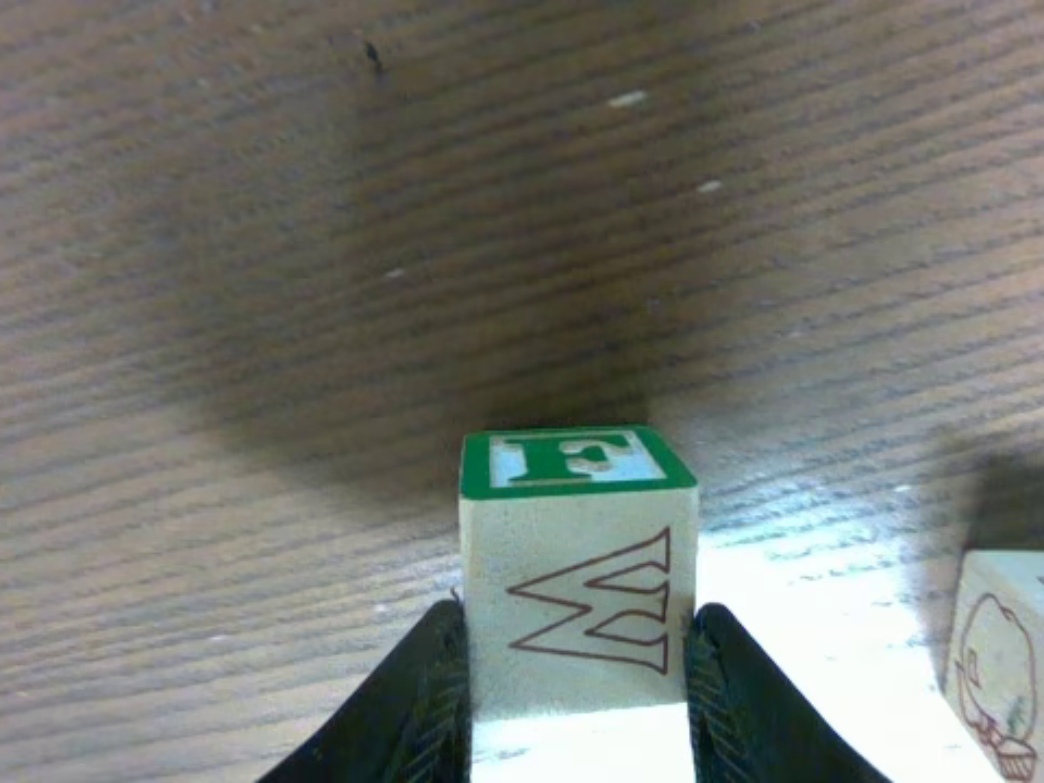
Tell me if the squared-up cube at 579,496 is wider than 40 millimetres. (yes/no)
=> no
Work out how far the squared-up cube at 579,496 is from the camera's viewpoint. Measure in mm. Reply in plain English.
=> It's about 86 millimetres away.
